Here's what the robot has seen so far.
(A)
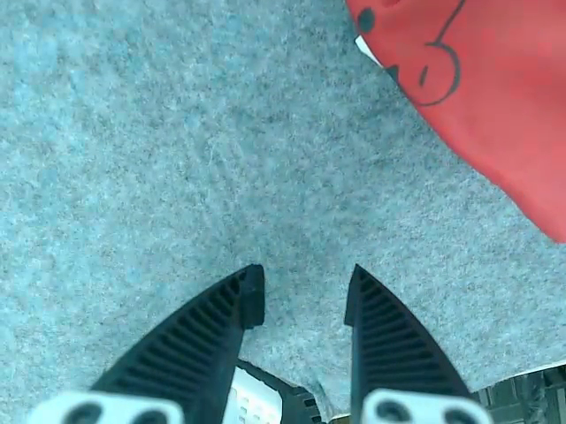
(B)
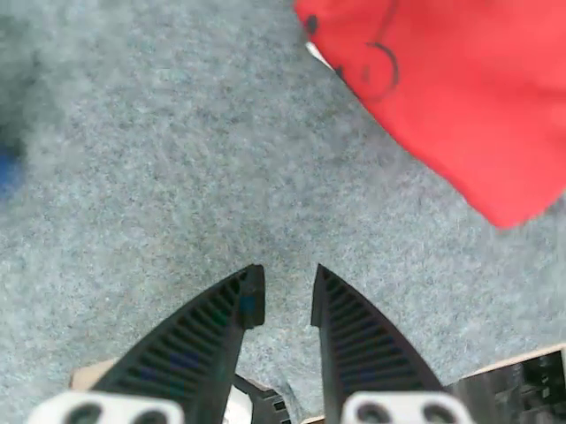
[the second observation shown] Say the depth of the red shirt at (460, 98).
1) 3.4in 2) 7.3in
2
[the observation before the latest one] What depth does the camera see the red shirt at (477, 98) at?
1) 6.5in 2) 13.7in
1
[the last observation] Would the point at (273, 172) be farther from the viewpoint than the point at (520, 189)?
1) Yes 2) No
1
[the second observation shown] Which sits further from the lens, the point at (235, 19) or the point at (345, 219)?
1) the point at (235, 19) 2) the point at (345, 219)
2
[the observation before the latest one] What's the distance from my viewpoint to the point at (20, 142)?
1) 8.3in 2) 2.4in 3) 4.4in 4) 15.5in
1
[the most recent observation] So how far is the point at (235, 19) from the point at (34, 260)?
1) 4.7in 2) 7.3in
2
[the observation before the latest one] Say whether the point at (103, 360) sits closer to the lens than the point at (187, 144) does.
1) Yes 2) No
2
